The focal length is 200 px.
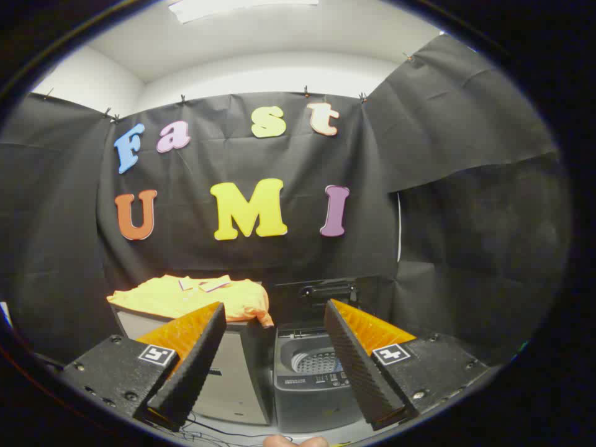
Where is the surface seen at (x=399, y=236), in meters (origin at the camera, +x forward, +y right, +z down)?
(0.953, 0.536, 0.073)

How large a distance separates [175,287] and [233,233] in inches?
17.49

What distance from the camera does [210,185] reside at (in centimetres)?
87.7

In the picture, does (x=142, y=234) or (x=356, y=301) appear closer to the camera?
(x=356, y=301)

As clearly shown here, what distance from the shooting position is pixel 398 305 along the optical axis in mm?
874

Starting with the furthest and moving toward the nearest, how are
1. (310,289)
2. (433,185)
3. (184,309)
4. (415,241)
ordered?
1. (415,241)
2. (433,185)
3. (310,289)
4. (184,309)

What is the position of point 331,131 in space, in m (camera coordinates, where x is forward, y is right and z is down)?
(0.977, 0.197, -0.577)

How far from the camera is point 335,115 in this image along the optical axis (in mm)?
984

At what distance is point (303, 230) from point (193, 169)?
0.654 m

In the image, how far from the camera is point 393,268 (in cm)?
94.1

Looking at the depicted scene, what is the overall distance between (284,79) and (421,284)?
60.56 inches

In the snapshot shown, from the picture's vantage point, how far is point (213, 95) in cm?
88.1

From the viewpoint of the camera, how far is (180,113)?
0.851 meters

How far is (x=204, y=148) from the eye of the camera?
0.870 meters

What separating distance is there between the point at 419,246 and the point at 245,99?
129.5cm

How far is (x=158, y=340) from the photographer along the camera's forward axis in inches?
2.72

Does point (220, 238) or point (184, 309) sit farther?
point (220, 238)

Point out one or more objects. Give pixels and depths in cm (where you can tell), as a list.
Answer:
- pale cabinet [229, 372]: 32.5 cm
- washing machine [313, 385]
